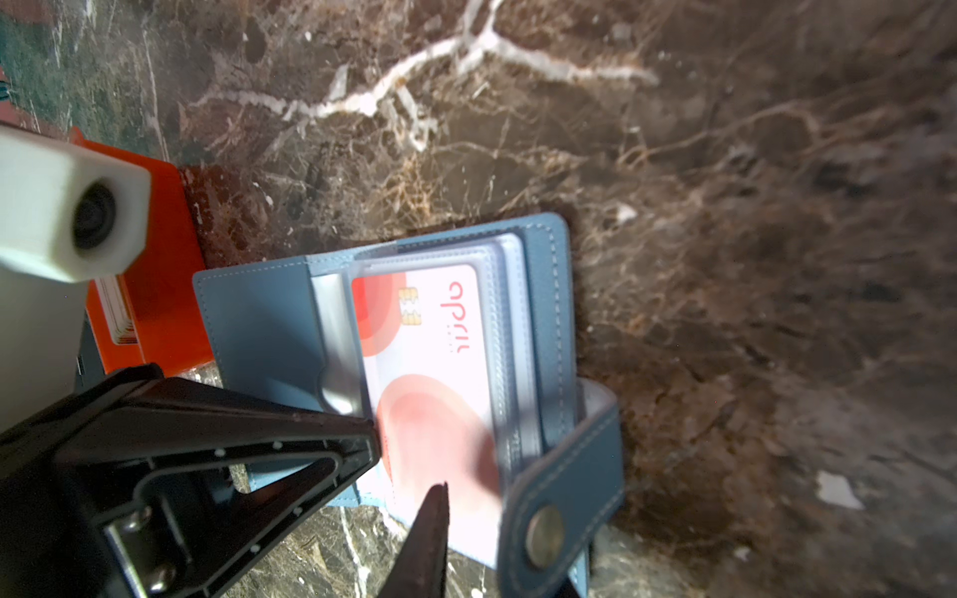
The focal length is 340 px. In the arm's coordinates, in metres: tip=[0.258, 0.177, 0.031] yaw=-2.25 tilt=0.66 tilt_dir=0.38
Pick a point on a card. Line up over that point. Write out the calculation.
Card: pixel (416, 308)
Going straight down, the gripper lands at: (487, 485)
Offset right in the image ≈ -0.024 m
Offset up in the image ≈ 0.049 m
Image right, in the arm's axes = (cos(yaw), sin(yaw)) = (cos(-2.25), sin(-2.25)) = (-0.628, -0.778)
Image up, in the arm's axes = (-sin(yaw), cos(yaw)) = (0.778, -0.628)
Move = offset right × image right + offset up × image up = -0.024 × (-0.628, -0.778) + 0.049 × (0.778, -0.628) = (0.053, -0.012) m
Goal = tip + move = (0.258, 0.177) + (0.053, -0.012) = (0.311, 0.165) m
Distance to move = √(0.053² + (-0.012)²) = 0.054 m
Lined up before moving (within 0.02 m)? 0.054 ≥ 0.02, so no
